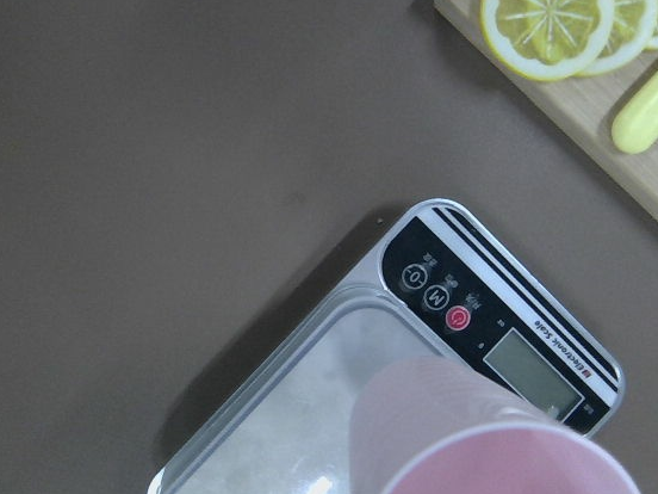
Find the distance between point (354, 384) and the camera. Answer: about 24.3 centimetres
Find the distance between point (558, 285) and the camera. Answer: about 28.6 centimetres
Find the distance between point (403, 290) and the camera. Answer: about 25.4 centimetres
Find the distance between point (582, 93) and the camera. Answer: about 25.6 centimetres
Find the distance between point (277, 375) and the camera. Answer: about 23.7 centimetres
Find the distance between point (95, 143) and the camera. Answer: about 24.7 centimetres
